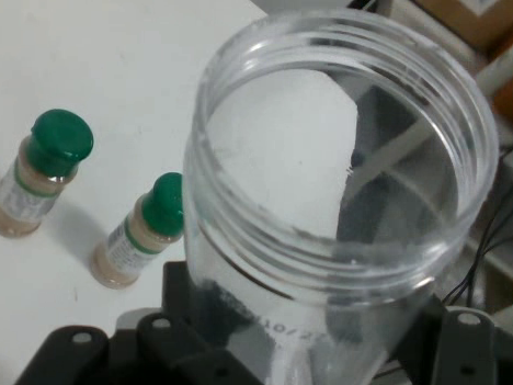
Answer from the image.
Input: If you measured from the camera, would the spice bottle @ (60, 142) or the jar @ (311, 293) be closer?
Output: the jar
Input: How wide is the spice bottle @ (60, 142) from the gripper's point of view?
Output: 3.3 centimeters
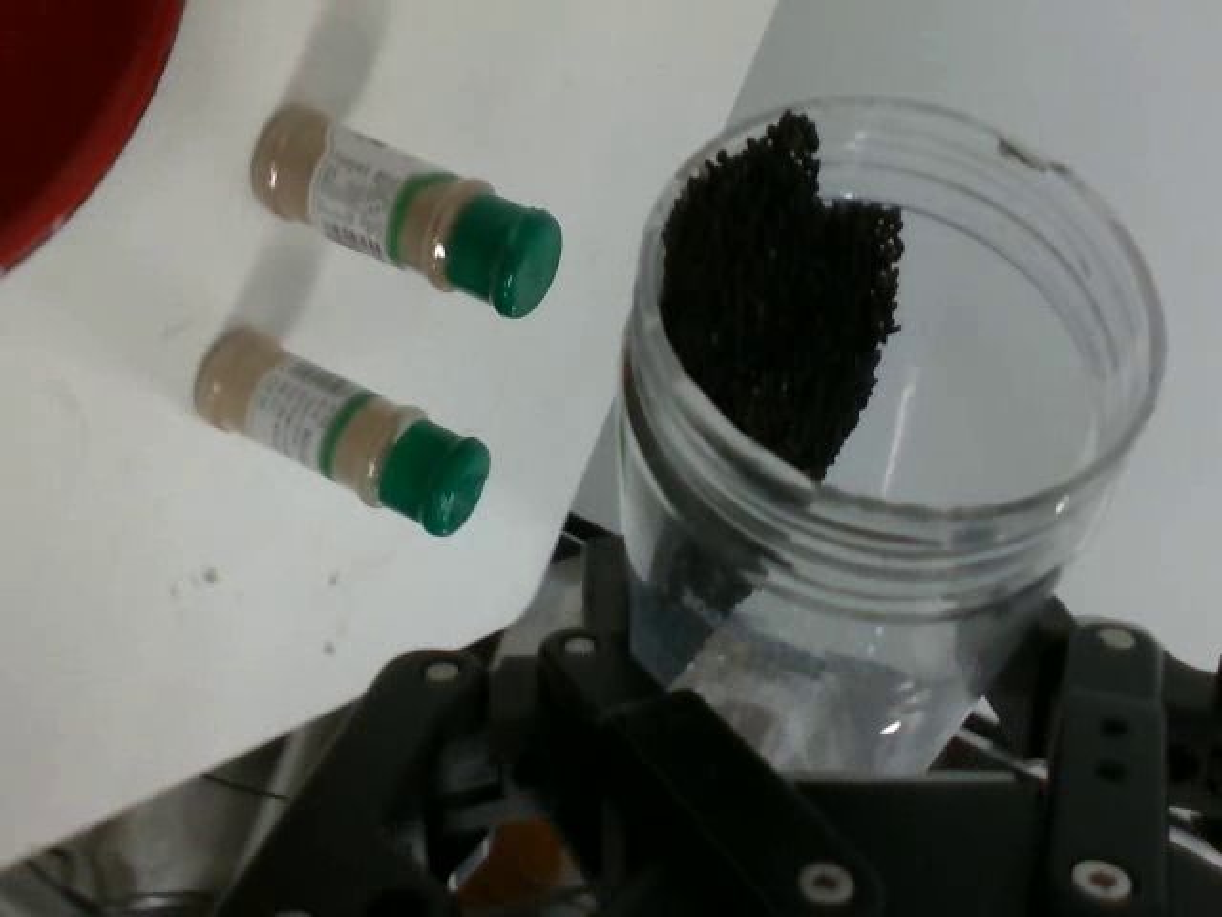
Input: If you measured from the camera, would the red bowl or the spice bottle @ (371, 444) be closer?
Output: the red bowl
